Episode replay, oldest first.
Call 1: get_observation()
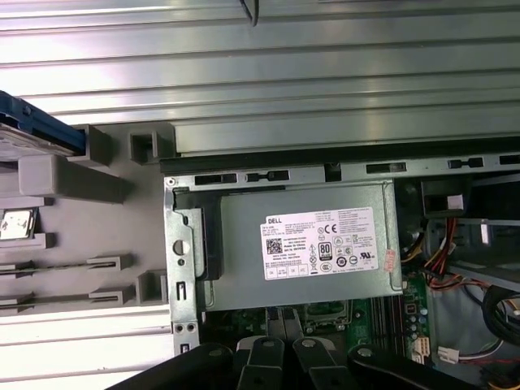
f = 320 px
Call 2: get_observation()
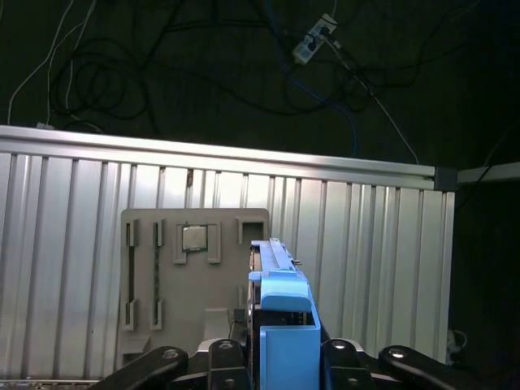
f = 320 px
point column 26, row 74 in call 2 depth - 121.3 cm
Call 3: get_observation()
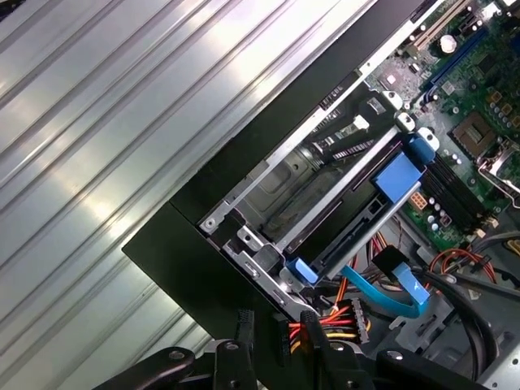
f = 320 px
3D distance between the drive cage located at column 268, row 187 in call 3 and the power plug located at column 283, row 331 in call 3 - 20.3 cm
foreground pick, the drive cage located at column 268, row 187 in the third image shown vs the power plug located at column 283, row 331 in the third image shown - the power plug
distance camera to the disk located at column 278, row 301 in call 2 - 12.0 cm
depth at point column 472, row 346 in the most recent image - 24.6 cm
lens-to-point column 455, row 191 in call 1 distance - 22.3 cm
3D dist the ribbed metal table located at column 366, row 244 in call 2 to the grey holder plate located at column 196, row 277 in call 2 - 25.4 cm
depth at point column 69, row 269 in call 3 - 32.8 cm
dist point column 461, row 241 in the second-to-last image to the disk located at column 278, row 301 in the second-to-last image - 152.2 cm
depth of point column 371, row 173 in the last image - 20.0 cm
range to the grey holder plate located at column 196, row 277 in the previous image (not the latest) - 44.6 cm
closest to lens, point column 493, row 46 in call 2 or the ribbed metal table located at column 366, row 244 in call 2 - the ribbed metal table located at column 366, row 244 in call 2
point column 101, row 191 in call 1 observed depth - 31.0 cm
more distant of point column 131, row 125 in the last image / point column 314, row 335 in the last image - point column 131, row 125 in the last image
